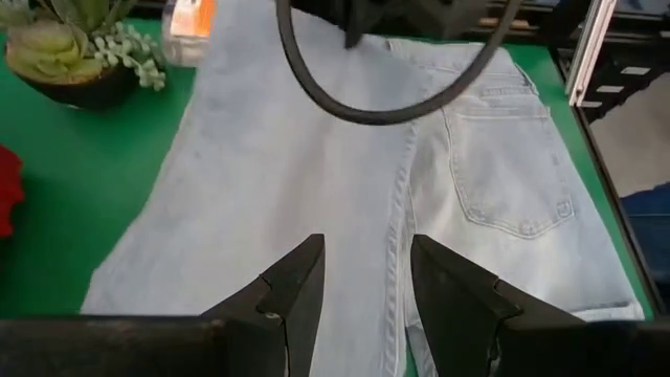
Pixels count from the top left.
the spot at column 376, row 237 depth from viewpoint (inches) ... 13.4
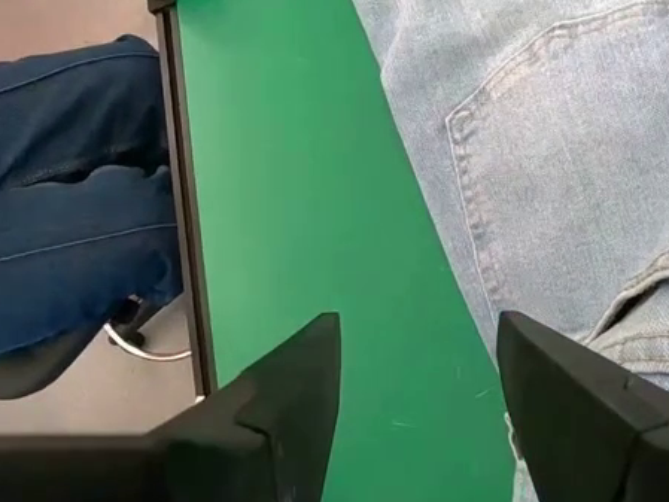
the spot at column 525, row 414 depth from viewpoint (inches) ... 3.7
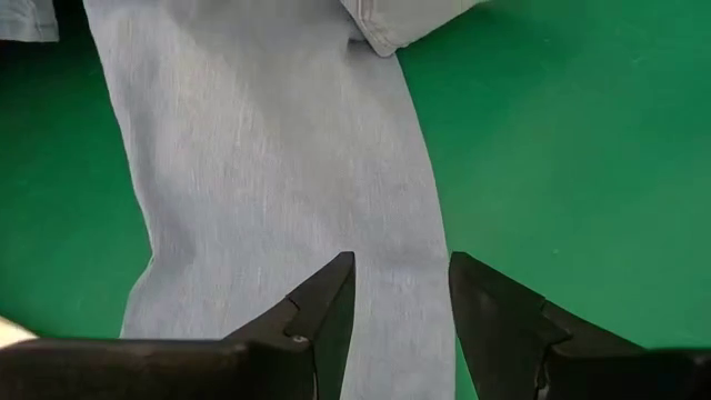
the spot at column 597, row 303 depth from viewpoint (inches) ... 9.4
